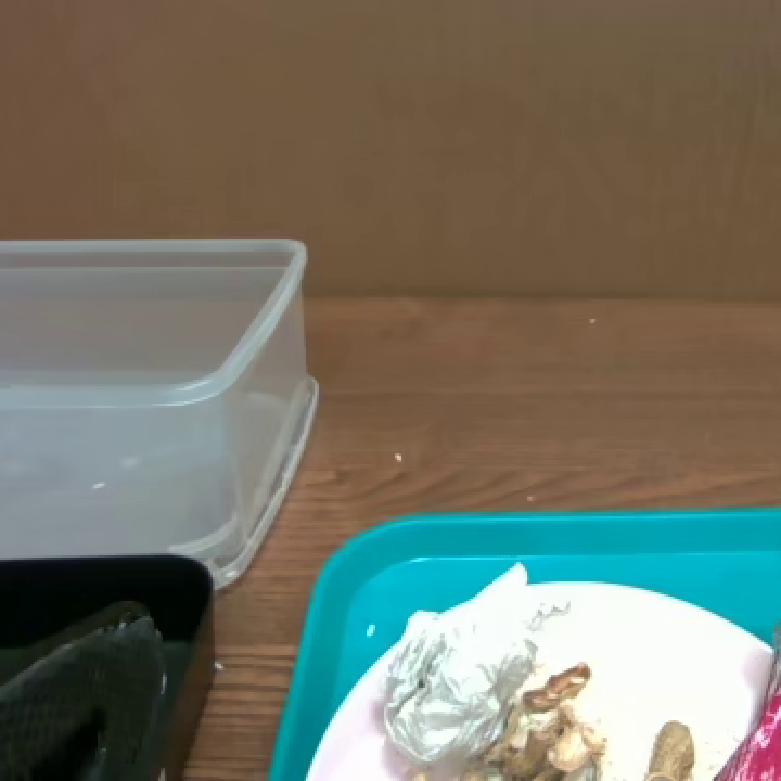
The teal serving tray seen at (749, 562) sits 27.2cm from the gripper's fingertips.
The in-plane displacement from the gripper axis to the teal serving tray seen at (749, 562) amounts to 12.0cm to the right and 14.8cm down.
